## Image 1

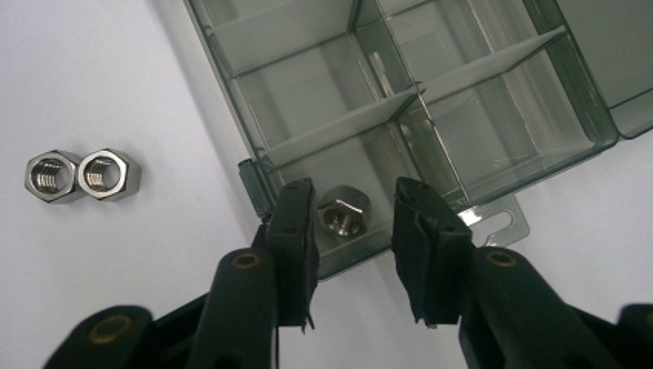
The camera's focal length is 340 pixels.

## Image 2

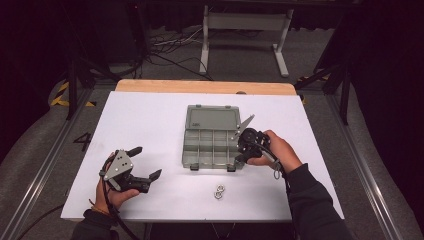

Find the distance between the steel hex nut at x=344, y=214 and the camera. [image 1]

15.0 centimeters

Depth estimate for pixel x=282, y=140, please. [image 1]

15.9 centimeters

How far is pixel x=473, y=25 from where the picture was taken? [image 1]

16.8 centimeters

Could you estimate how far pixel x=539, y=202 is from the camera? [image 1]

16.5 centimeters

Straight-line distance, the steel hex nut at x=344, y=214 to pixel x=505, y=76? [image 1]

10.8 centimeters

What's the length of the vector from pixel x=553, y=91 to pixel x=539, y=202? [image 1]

5.6 centimeters

